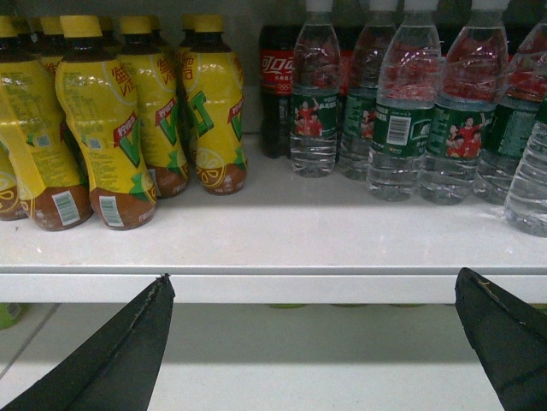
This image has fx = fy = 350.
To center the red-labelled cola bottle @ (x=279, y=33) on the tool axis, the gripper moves 7 millimeters left and 43 millimeters up.
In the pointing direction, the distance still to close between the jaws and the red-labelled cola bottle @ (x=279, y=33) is 436 millimeters.
